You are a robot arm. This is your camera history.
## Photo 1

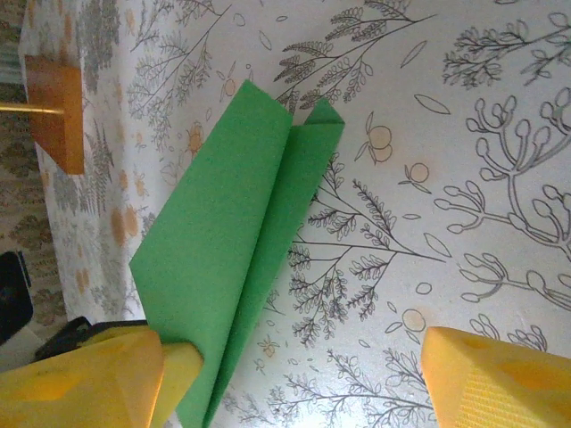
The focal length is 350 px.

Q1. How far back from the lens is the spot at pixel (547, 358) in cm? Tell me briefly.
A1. That's 7.1 centimeters.

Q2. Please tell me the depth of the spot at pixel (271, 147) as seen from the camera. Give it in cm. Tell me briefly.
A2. About 14.2 centimeters.

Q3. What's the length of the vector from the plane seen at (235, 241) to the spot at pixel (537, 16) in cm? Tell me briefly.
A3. My estimate is 12.8 centimeters.

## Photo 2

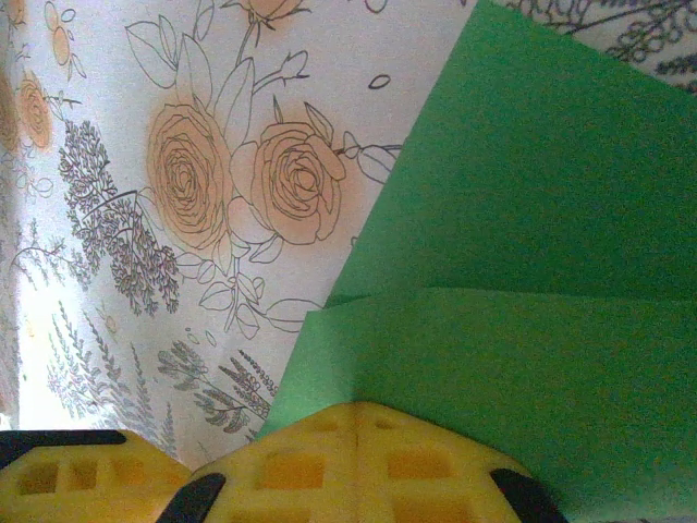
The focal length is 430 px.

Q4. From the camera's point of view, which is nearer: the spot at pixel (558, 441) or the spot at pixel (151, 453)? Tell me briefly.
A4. The spot at pixel (558, 441).

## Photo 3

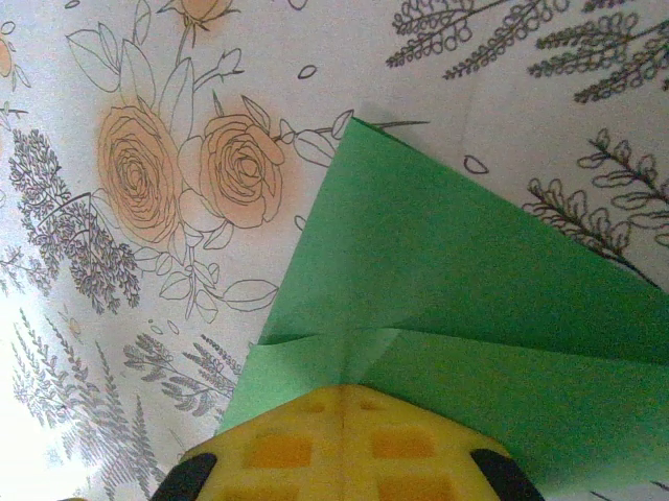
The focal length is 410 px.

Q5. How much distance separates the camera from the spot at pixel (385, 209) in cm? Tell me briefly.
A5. Around 7.4 centimeters.

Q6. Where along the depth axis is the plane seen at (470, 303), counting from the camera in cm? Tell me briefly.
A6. I'd say 7.0 centimeters.

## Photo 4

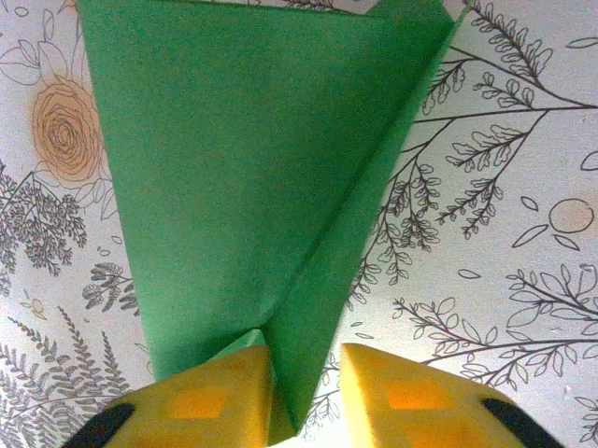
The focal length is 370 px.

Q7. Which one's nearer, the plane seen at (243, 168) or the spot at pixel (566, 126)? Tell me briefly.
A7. The spot at pixel (566, 126) is in front.

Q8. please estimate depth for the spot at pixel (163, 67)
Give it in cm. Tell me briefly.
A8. Roughly 9.0 centimeters from the viewpoint.

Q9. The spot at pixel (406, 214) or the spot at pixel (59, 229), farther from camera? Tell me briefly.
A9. The spot at pixel (59, 229) is the farther one.

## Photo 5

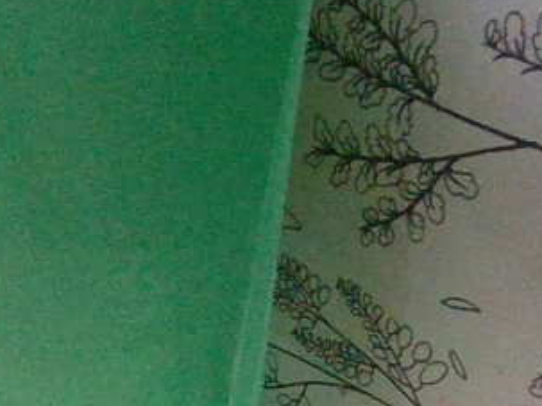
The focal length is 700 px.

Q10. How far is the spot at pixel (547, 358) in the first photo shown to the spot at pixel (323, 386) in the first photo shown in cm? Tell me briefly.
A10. They're about 11.8 centimeters apart.

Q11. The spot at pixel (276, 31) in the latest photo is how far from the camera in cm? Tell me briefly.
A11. Estimated at 7.8 centimeters.

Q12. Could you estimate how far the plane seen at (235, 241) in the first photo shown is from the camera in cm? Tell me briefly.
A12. Around 15.5 centimeters.

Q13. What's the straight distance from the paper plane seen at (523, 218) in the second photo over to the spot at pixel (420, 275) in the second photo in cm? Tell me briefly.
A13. They're about 2.0 centimeters apart.

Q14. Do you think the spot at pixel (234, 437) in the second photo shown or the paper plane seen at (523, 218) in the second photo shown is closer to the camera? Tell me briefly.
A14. Should be the paper plane seen at (523, 218) in the second photo shown.

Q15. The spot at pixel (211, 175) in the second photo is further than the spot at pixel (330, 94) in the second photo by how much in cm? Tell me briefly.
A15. My estimate is 2.8 centimeters.

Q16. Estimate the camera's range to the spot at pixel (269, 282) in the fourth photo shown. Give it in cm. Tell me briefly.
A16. The depth is 12.0 centimeters.

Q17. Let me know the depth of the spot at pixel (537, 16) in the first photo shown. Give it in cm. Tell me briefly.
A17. 9.2 centimeters from the camera.

